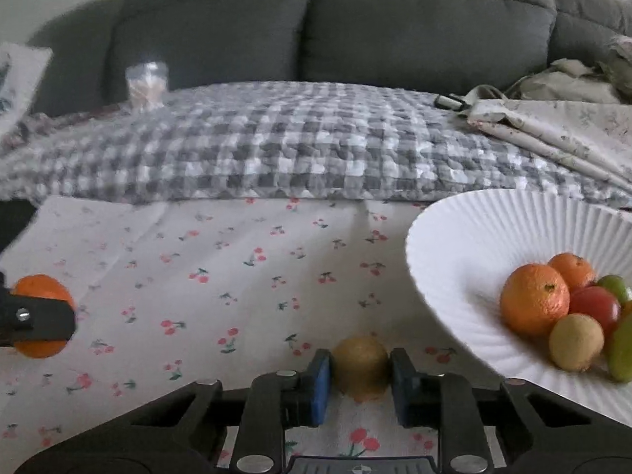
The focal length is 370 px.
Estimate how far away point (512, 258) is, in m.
0.226
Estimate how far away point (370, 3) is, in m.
0.674
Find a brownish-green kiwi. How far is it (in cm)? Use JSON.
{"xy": [360, 366], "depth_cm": 12.6}
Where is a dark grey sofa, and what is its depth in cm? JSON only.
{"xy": [411, 14], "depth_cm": 66.2}
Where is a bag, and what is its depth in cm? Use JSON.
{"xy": [581, 126], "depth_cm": 42.5}
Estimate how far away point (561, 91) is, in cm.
50.0
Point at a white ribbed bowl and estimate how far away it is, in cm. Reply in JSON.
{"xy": [485, 230], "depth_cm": 23.2}
